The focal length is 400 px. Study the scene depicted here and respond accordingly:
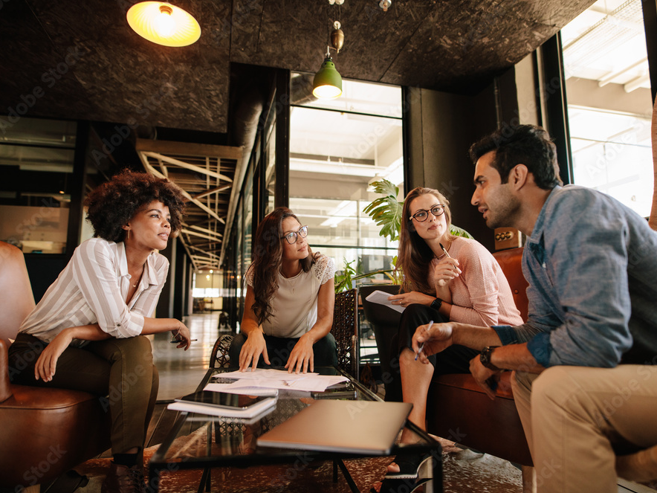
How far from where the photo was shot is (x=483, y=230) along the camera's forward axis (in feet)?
12.5

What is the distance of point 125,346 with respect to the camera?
1.64 m

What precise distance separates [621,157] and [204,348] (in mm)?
6180

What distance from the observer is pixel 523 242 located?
10.9ft

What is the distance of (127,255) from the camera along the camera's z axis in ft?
6.35

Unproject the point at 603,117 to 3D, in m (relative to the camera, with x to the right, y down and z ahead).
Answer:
(2.02, -0.95, 2.93)

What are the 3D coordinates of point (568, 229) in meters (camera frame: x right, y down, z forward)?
(0.59, -0.04, 0.97)

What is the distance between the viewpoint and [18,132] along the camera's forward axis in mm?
4810

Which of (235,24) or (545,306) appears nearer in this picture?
(545,306)

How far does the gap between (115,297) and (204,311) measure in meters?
29.7

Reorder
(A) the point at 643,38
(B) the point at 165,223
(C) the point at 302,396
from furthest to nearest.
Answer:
1. (A) the point at 643,38
2. (B) the point at 165,223
3. (C) the point at 302,396

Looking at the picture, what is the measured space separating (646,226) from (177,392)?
10.9 ft

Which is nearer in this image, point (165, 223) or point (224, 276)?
point (165, 223)

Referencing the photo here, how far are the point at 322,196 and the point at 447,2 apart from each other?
1.99m

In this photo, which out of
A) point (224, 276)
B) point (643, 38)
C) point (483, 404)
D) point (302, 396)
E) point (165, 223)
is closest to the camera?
point (302, 396)

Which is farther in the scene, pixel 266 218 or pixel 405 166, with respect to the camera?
pixel 405 166

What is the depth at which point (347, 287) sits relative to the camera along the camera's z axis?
366cm

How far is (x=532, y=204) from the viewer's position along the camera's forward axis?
1.24m

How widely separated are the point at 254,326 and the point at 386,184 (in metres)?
2.07

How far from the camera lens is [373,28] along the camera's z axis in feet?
10.3

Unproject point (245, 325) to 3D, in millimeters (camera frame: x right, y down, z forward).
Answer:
(-439, 418, 2122)

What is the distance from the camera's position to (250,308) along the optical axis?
2.22 m

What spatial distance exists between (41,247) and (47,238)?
0.13 m
